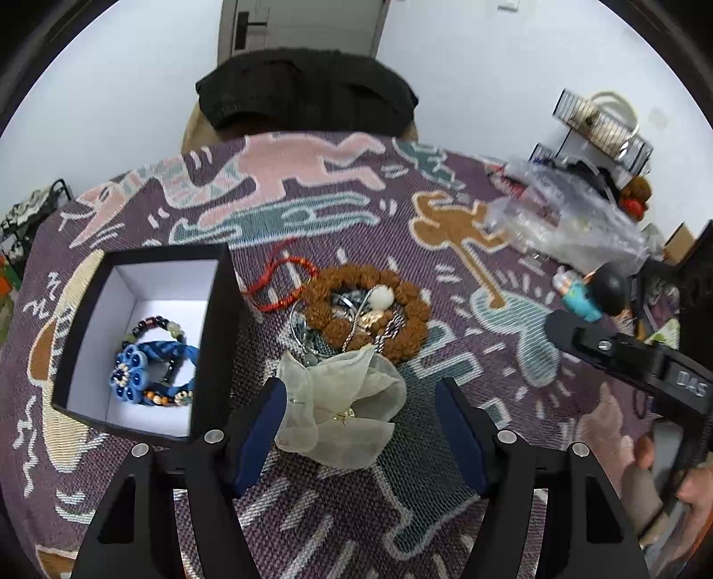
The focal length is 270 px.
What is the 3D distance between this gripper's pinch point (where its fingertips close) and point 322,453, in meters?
0.050

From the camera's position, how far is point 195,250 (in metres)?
0.147

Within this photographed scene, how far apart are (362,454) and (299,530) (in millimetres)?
61

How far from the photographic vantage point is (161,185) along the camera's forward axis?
0.258 m

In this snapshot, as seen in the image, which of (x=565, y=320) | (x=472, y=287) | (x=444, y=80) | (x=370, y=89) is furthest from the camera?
(x=444, y=80)

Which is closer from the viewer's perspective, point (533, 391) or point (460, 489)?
point (460, 489)

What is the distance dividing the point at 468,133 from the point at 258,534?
3.972 ft

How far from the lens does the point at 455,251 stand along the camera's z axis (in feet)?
0.908

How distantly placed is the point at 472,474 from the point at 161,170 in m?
0.417

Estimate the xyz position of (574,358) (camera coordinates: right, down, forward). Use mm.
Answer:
(229, 52, 222)

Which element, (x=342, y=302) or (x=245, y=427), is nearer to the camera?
(x=245, y=427)

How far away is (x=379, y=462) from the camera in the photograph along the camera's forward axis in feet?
0.488

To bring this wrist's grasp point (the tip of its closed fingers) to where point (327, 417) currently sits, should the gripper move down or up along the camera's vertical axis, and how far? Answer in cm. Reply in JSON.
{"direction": "down", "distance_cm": 2.4}

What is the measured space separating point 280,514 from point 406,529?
0.246ft

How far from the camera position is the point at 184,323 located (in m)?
0.174

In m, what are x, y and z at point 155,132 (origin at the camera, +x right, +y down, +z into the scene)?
(-0.767, -0.668, 0.654)

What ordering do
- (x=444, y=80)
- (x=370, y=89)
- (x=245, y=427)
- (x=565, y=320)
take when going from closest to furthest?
(x=245, y=427)
(x=565, y=320)
(x=370, y=89)
(x=444, y=80)

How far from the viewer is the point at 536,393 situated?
0.635ft

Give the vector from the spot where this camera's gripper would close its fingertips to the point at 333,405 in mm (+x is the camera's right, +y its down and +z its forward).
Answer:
(-14, 17, 11)

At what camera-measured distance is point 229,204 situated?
26.1 centimetres

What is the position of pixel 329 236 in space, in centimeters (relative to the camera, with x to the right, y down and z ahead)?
(-2.8, -6.9, 25.3)

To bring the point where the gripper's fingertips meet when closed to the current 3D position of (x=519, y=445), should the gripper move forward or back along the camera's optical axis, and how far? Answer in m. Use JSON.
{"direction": "back", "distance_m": 0.066}

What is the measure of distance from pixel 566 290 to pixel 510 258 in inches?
3.39

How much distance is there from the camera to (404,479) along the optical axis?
0.473 feet

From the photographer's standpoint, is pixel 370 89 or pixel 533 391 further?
pixel 370 89

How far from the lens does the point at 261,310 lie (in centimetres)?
19.4

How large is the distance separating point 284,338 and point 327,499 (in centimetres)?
11.1
